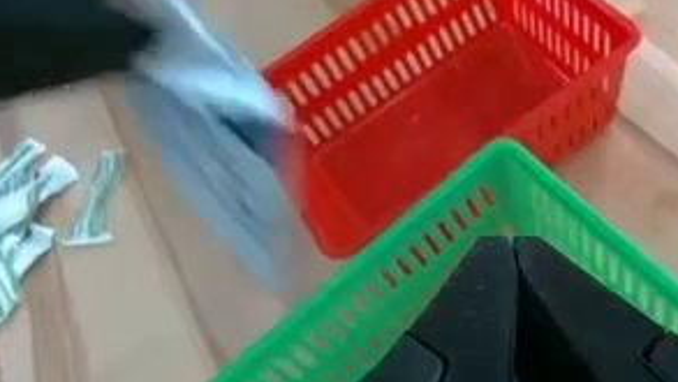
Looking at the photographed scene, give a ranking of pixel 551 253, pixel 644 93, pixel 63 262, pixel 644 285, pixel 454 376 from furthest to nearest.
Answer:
pixel 63 262 → pixel 644 93 → pixel 644 285 → pixel 551 253 → pixel 454 376

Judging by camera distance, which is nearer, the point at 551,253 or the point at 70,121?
the point at 551,253

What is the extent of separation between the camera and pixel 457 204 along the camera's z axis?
0.286 m

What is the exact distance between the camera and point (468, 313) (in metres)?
0.081

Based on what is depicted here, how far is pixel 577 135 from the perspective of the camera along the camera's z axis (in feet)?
1.048

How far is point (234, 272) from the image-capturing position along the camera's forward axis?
37.6 centimetres

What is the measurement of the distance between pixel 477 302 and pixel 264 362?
0.209m

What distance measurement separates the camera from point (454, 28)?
0.378m

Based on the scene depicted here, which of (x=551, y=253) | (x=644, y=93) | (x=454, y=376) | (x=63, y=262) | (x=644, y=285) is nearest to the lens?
(x=454, y=376)

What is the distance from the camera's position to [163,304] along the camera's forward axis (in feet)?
1.259

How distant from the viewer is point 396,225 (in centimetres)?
28.2

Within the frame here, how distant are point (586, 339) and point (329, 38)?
297mm

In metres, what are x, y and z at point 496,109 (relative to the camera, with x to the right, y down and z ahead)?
(0.078, -0.040, 0.361)

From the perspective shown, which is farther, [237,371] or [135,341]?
[135,341]

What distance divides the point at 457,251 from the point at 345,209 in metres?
0.075

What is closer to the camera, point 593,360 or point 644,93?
point 593,360

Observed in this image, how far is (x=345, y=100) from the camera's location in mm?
379

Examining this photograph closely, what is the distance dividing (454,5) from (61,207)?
0.805 ft

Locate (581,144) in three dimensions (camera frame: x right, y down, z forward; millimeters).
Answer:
(111, -21, 330)

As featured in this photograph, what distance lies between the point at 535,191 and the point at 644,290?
5.5cm

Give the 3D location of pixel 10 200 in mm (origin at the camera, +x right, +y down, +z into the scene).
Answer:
(-181, 4, 454)

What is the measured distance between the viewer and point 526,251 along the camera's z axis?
102mm
